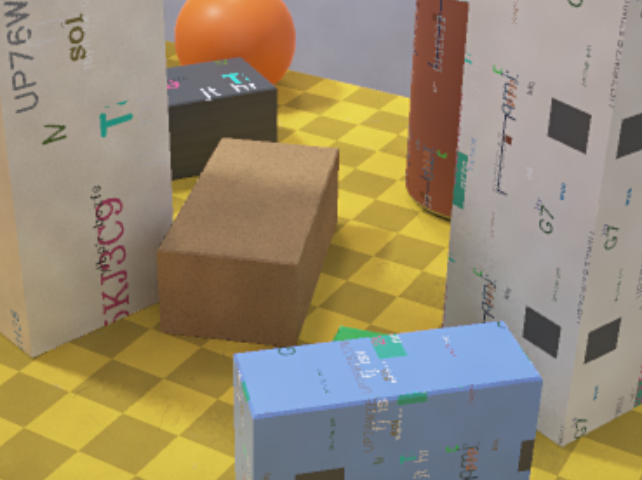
**Report the depth value at the surface at (275,333). Reply in plain English.**
Roughly 45.3 cm from the viewpoint.

**Camera-to-box at (249,244) range? Reply in plain English.**
Looks like 44.8 cm.

**Tell me the distance from the camera to the surface at (18,247). Reply in plain English.**
The depth is 42.2 cm.

**Which object has the greater depth, the surface at (100,98) or the surface at (256,152)? Reply in plain English.**
That's the surface at (256,152).

